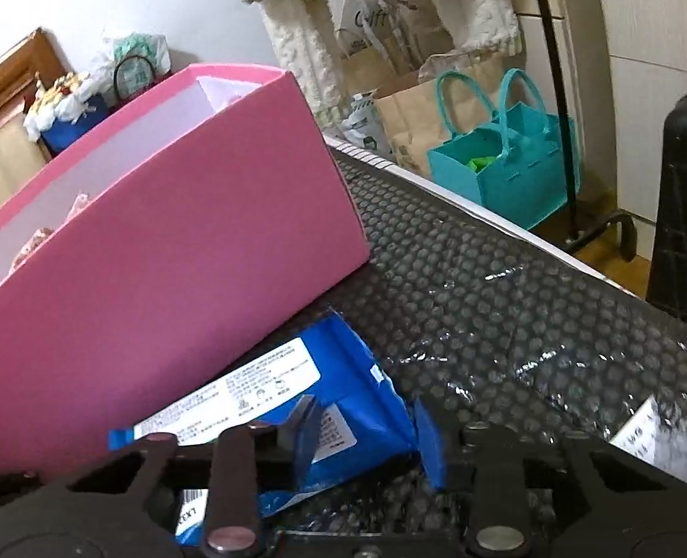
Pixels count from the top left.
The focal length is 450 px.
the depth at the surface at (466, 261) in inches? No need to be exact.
9 inches.

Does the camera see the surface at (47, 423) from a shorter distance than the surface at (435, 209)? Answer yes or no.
Yes.

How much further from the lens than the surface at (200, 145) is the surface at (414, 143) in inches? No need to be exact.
34 inches.

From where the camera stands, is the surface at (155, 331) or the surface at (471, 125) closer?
The surface at (155, 331).

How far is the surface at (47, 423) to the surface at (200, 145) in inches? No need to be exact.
6 inches.

